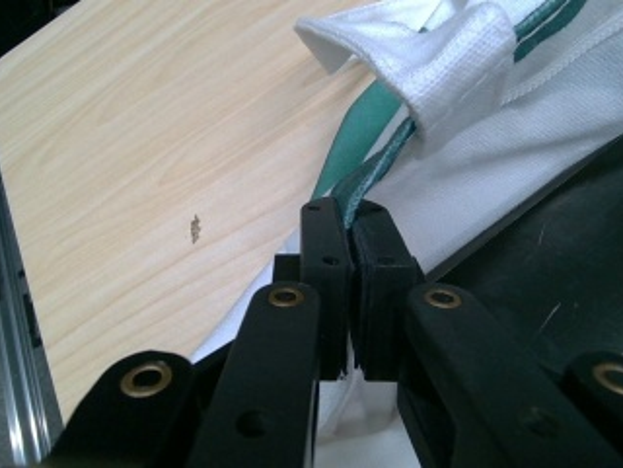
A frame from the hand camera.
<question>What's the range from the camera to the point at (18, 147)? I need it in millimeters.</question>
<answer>About 292 mm.</answer>
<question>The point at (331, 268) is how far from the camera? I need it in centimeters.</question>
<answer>About 8 cm.</answer>
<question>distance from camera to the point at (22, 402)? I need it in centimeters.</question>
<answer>About 96 cm.</answer>
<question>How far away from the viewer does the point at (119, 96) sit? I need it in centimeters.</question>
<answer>About 28 cm.</answer>
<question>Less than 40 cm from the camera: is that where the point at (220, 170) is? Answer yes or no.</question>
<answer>Yes.</answer>
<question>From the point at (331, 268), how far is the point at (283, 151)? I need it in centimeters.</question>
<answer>About 16 cm.</answer>
